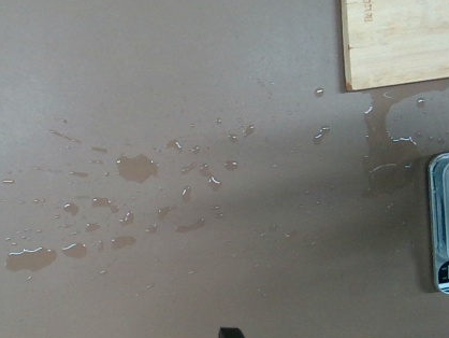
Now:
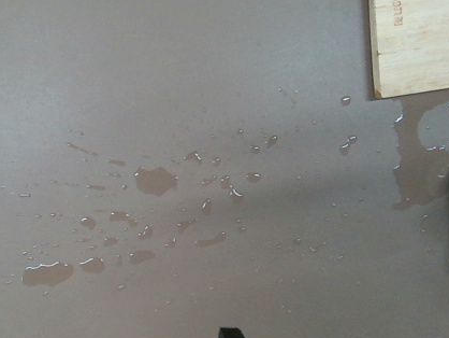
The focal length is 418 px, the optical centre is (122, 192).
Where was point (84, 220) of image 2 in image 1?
[67, 206]
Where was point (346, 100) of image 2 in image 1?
[319, 92]
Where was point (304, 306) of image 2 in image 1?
[279, 290]
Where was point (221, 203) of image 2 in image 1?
[200, 191]
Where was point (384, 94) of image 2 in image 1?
[354, 86]
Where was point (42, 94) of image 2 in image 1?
[26, 81]
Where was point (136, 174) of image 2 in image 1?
[119, 162]
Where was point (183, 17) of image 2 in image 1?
[164, 9]
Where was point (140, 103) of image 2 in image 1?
[122, 92]
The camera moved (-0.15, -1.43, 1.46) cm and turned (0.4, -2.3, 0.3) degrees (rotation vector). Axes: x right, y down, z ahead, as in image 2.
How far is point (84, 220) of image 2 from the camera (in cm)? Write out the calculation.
Match in image 1: (67, 206)
Lens distortion: small
Without the rotation = (67, 206) rotated by (-0.4, 2.3, -0.3) degrees = (84, 209)
Disparity in y = 209 - 220 = -11 px
Pixels from centre = 209 - 192 = 17 px
Depth = (focal length * move down - pixels from centre * move ahead) / disparity = (418 * (-1.43) - 17 * 1.46) / (-11) = (-597.74 - 24.82) / (-11) = -622.56 / (-11) = 56.6 cm
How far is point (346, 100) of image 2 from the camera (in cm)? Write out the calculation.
Match in image 1: (319, 92)
Lens distortion: small
Without the rotation = (319, 92) rotated by (-0.4, 2.3, -0.3) degrees = (339, 92)
Disparity in y = 92 - 100 = -8 px, too small to triangulate
Estimated depth ≈ 53.8 cm
